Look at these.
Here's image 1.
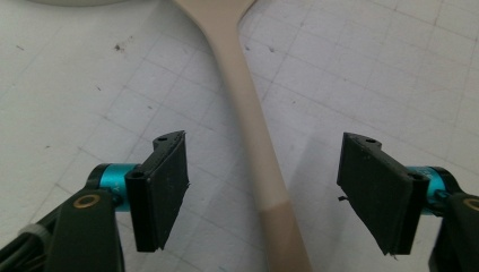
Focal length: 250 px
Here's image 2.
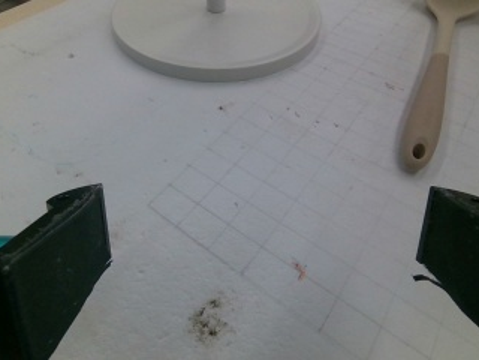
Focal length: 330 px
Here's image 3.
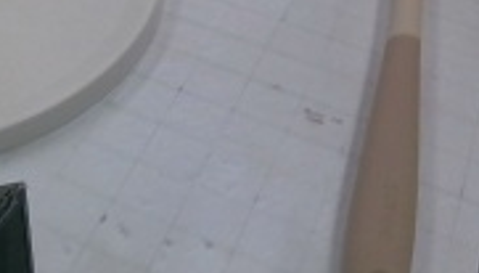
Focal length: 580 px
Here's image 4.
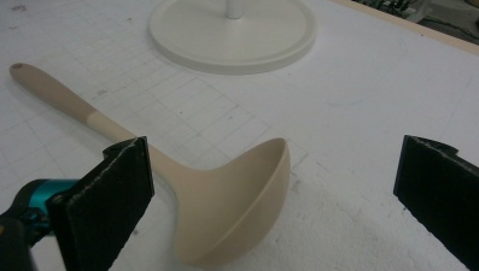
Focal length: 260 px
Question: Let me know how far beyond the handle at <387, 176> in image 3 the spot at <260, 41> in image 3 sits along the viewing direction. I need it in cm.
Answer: 5.6 cm

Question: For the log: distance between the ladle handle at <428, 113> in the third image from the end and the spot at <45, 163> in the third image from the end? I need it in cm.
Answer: 27.2 cm

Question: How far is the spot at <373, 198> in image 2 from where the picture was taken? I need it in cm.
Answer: 21.0 cm

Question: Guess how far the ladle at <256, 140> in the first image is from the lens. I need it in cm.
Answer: 12.6 cm

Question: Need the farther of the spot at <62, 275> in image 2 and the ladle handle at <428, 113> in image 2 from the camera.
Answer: The ladle handle at <428, 113> in image 2

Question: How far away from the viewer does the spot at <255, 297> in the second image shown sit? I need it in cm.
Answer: 16.9 cm

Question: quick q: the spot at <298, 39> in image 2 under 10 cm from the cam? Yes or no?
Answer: No

